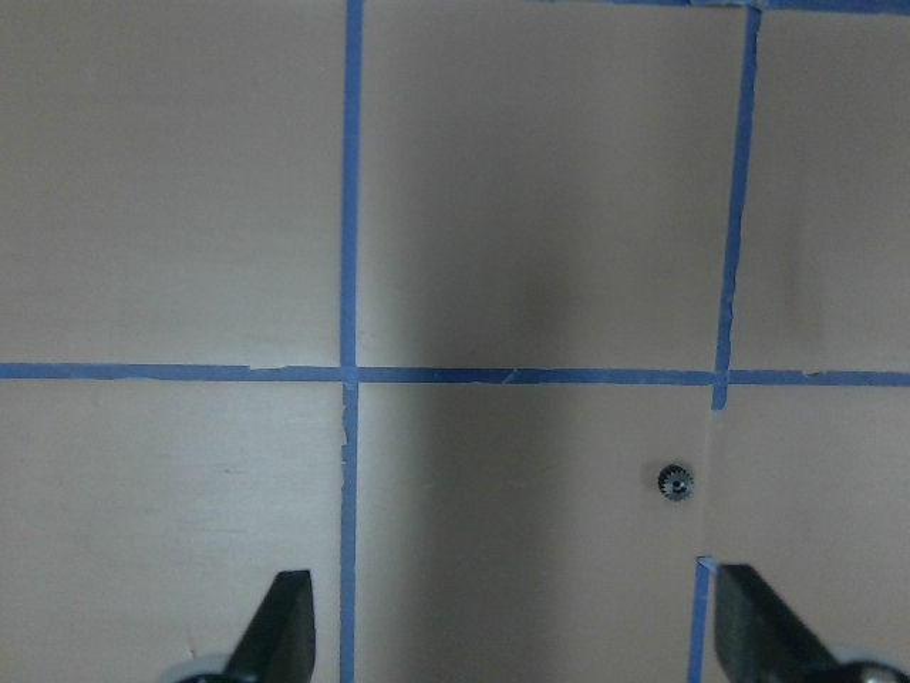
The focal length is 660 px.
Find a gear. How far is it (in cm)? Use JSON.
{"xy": [674, 480], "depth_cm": 43.3}
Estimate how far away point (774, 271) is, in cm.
42.6
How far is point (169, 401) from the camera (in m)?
0.42
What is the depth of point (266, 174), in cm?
40.6
